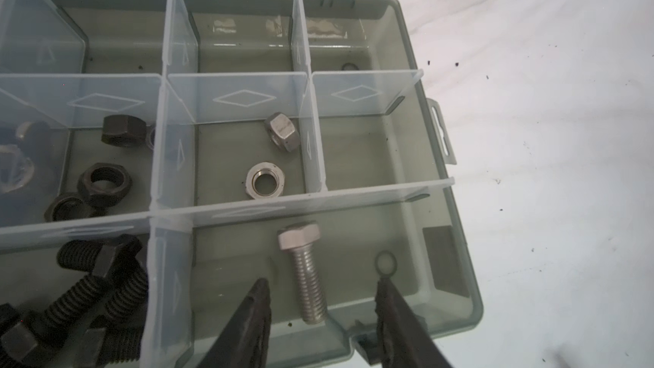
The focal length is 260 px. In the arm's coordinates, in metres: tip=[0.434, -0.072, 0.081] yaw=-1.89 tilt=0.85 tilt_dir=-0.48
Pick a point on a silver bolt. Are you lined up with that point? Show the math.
Silver bolt: at (296, 237)
Going straight down, the gripper lands at: (304, 281)
Error right in the image ≈ -0.005 m
Error up in the image ≈ 0.022 m
Image right, in the arm's axes = (cos(yaw), sin(yaw)) = (cos(-1.89), sin(-1.89)) = (-0.314, -0.949)
Image up, in the arm's axes = (-sin(yaw), cos(yaw)) = (0.949, -0.314)
Move = error right × image right + error up × image up = -0.005 × (-0.314, -0.949) + 0.022 × (0.949, -0.314) = (0.022, -0.002) m
New position = tip + move = (0.434, -0.072) + (0.022, -0.002) = (0.456, -0.074) m
Length of the move = √(0.022² + (-0.002)²) = 0.022 m
Lined up (within 0.02 m)? 0.022 ≥ 0.02, so no
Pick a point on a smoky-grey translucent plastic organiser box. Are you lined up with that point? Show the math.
Smoky-grey translucent plastic organiser box: at (197, 59)
Going straight down, the gripper lands at: (304, 281)
Error right in the image ≈ -0.079 m
Error up in the image ≈ 0.138 m
Image right, in the arm's axes = (cos(yaw), sin(yaw)) = (cos(-1.89), sin(-1.89)) = (-0.314, -0.949)
Image up, in the arm's axes = (-sin(yaw), cos(yaw)) = (0.949, -0.314)
Move = error right × image right + error up × image up = -0.079 × (-0.314, -0.949) + 0.138 × (0.949, -0.314) = (0.156, 0.032) m
New position = tip + move = (0.434, -0.072) + (0.156, 0.032) = (0.590, -0.040) m
Length of the move = √(0.156² + 0.032²) = 0.159 m
Lined up (within 0.02 m)? 0.159 ≥ 0.02, so no
